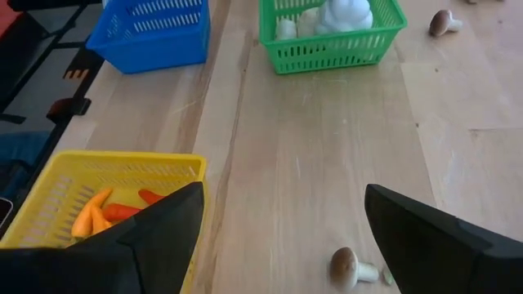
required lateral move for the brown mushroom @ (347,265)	Right
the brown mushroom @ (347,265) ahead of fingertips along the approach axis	2.0 in
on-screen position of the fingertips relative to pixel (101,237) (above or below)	Above
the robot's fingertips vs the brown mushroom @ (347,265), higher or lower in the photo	Higher
